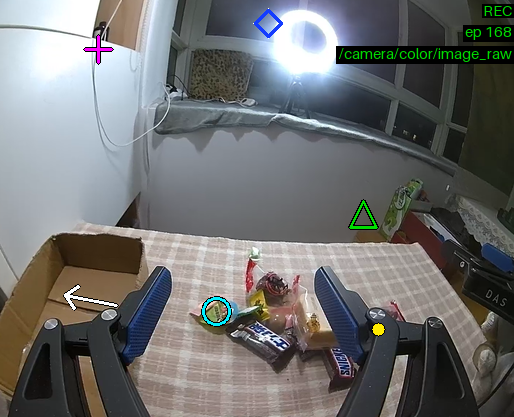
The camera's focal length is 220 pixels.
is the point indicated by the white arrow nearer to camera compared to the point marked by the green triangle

Yep.

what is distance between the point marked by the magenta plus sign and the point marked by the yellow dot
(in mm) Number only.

607

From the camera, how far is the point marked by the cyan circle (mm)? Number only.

249

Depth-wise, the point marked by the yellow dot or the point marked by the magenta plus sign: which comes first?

point marked by the yellow dot

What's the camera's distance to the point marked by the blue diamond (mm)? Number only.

1077

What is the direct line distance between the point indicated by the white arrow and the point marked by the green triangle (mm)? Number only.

1057

